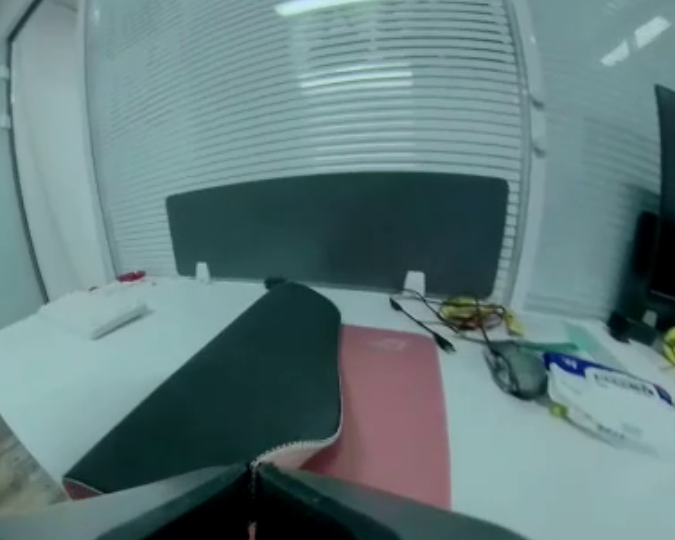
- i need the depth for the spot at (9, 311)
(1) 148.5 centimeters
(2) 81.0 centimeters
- 2
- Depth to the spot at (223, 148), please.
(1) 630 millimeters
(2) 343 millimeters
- 1
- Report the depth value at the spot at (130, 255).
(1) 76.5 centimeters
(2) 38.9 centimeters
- 1
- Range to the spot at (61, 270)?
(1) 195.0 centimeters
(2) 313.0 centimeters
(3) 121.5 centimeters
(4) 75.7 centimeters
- 3
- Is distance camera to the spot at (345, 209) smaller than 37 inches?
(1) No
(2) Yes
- 2
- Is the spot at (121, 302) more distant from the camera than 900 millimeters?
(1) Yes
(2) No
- 2
